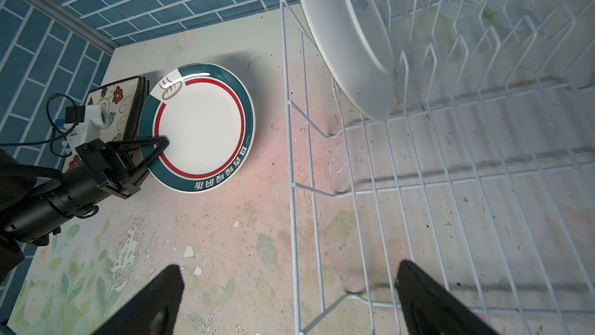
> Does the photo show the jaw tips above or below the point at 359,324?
above
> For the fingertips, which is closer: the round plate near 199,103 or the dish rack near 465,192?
the dish rack
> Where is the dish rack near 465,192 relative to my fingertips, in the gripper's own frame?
205 mm right, 68 mm down and 142 mm forward
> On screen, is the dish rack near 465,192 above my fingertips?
yes
